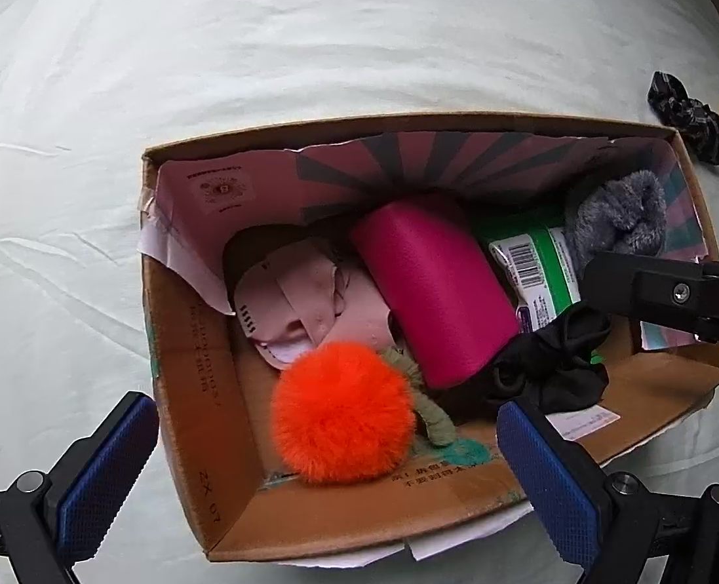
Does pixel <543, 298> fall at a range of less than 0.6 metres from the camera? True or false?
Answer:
True
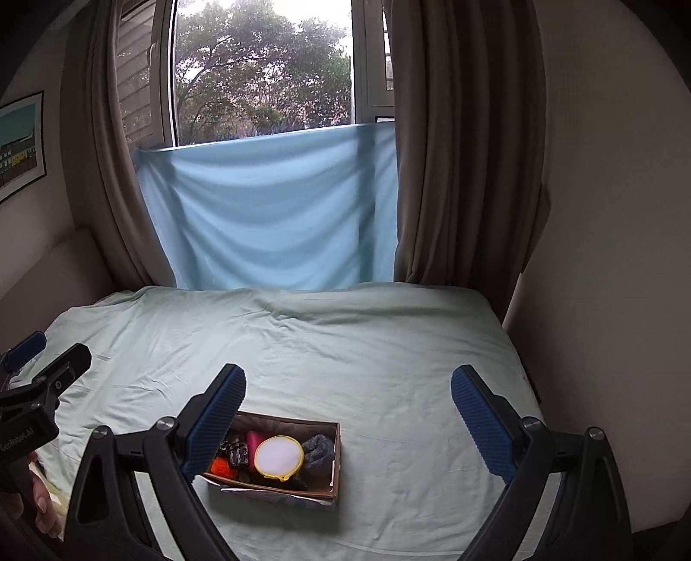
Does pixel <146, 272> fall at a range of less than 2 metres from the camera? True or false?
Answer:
True
